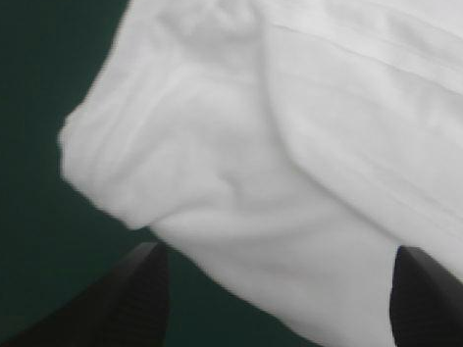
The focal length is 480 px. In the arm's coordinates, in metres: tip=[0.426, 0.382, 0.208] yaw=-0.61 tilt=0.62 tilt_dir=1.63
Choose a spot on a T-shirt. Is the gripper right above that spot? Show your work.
T-shirt: at (334, 125)
Spot straight below the gripper: (374, 246)
Offset right in the image ≈ -0.018 m
Offset up in the image ≈ 0.057 m
Image right, in the arm's axes = (cos(yaw), sin(yaw)) = (cos(-0.61), sin(-0.61)) = (0.820, -0.573)
Image up, in the arm's axes = (-sin(yaw), cos(yaw)) = (0.573, 0.820)
Move = offset right × image right + offset up × image up = -0.018 × (0.820, -0.573) + 0.057 × (0.573, 0.820) = (0.018, 0.057) m
New position = tip + move = (0.426, 0.382) + (0.018, 0.057) = (0.444, 0.439) m
Length of the move = √(0.018² + 0.057²) = 0.060 m
Lined up (within 0.02 m)? 0.060 ≥ 0.02, so no
